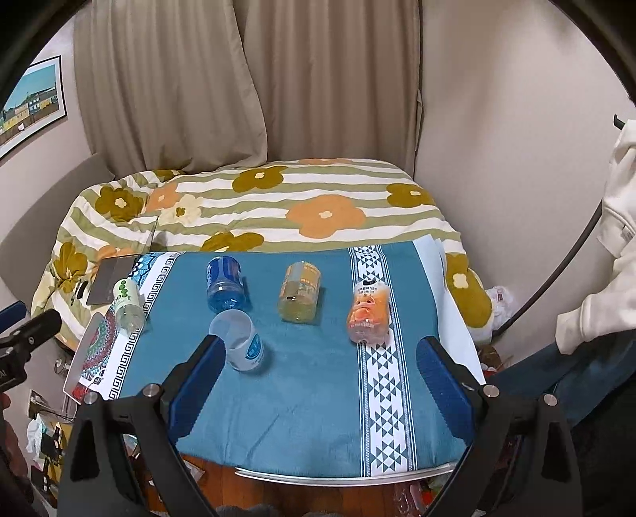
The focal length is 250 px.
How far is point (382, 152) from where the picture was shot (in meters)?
1.33

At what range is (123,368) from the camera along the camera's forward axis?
0.952ft

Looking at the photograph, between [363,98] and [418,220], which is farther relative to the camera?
[363,98]

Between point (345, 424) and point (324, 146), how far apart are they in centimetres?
137.2

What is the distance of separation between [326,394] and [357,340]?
0.09 meters

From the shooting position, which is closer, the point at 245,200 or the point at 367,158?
the point at 245,200

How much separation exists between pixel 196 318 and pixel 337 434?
28.7cm

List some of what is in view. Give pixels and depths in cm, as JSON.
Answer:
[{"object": "table", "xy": [342, 475], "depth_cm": 20.8}]

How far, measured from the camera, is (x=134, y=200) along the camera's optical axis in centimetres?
98.6

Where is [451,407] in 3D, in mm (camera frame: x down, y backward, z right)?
(51, -70, 49)

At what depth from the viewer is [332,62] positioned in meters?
0.91

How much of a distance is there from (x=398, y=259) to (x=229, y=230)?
59.3cm

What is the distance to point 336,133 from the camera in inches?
48.54

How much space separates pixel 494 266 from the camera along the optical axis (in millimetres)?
736

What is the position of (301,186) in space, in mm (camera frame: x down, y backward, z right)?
(-357, -985, -76)

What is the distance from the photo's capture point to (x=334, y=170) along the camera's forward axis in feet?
3.56

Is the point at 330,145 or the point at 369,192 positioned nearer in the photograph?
the point at 369,192

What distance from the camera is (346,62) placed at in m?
0.91
